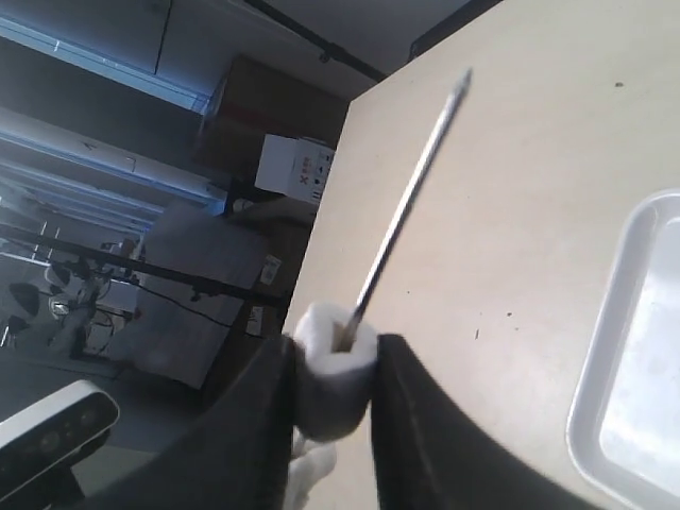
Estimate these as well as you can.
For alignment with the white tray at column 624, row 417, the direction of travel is right.
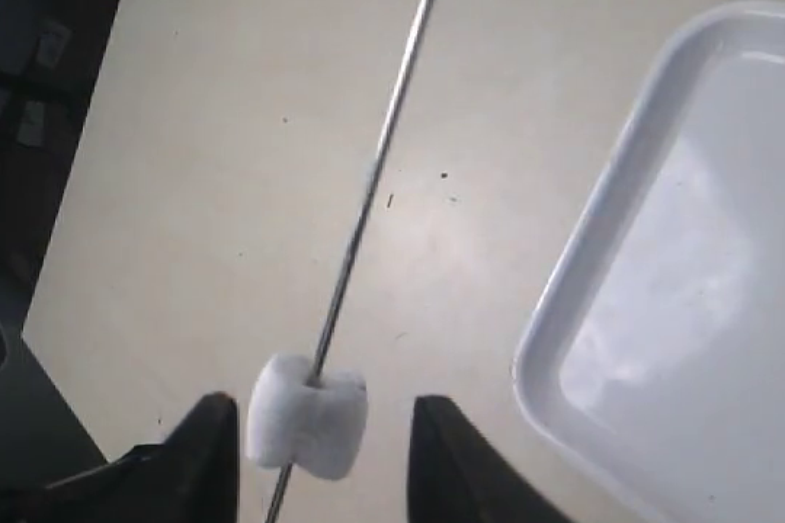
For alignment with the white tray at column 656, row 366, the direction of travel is right.
